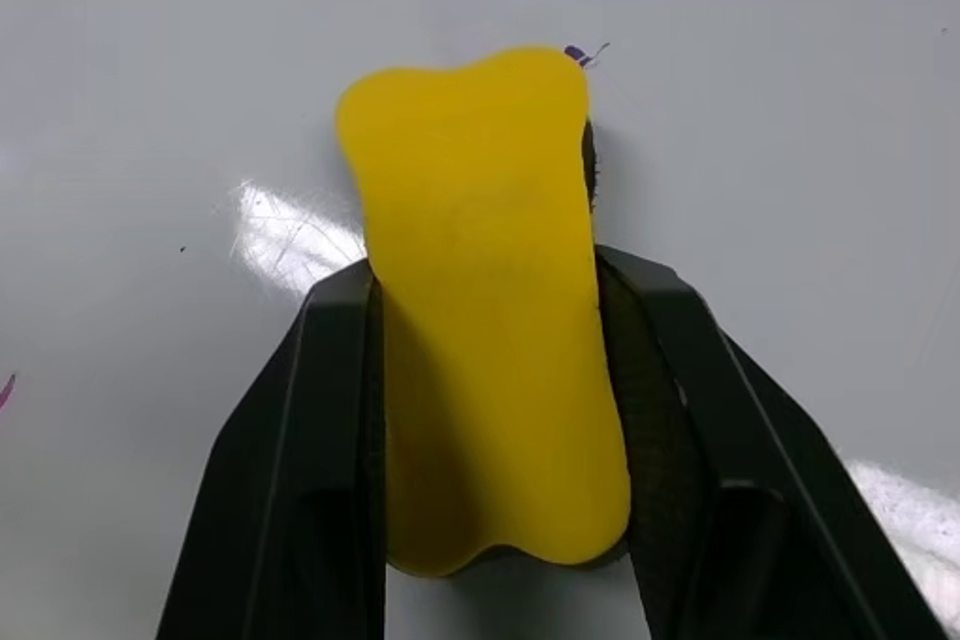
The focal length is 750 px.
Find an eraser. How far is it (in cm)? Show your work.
Position in the image: (482, 313)
Endpoints: (457, 67), (509, 545)
Apparent size = √((509 − 457)² + (545 − 67)²) = 481 px
True size ≈ 6.2 cm
Depth = focal length × true size ÷ apparent size = 750 × 6.2 ÷ 481 = 9.7 cm
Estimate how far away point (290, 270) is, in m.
0.13
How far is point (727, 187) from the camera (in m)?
0.12
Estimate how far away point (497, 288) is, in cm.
9.1
